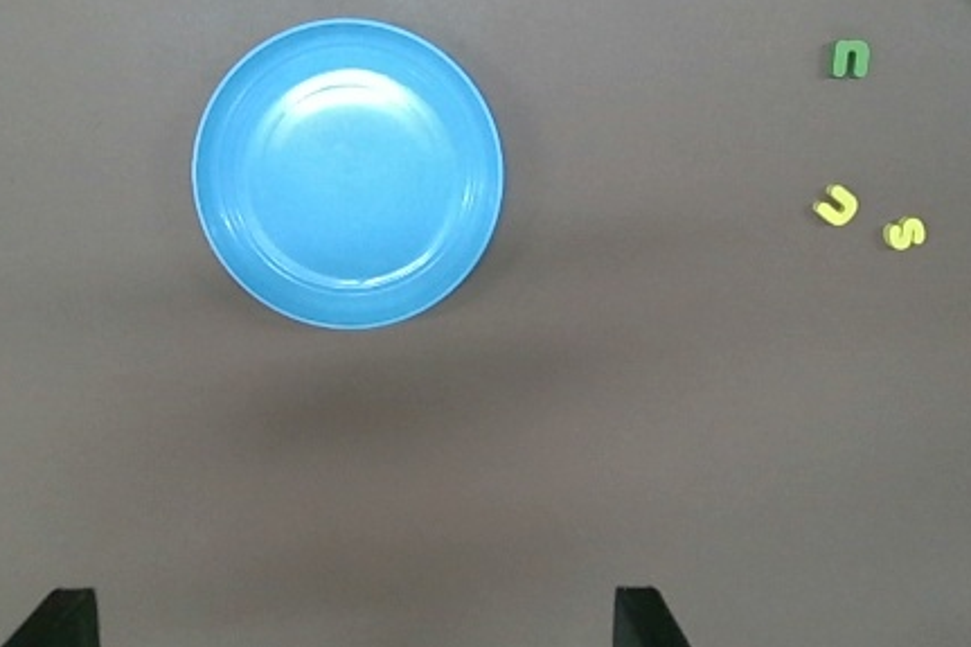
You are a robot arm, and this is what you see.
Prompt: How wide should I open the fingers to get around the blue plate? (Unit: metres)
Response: Something like 0.196m.

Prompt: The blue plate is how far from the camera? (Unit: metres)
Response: That's 0.571m.

